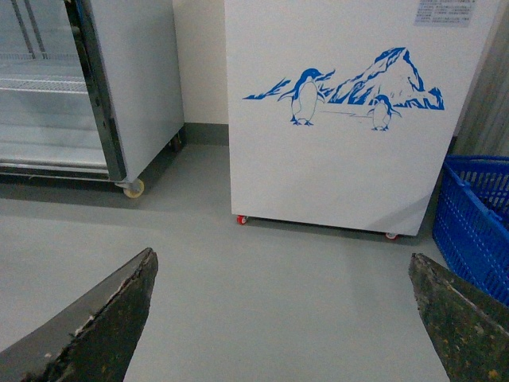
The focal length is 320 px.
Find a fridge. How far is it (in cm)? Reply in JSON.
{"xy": [348, 89], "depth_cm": 67.5}
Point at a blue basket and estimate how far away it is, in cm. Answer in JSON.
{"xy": [471, 234], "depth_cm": 70.9}
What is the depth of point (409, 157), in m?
0.727
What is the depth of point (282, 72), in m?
0.683
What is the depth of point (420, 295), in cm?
9.3
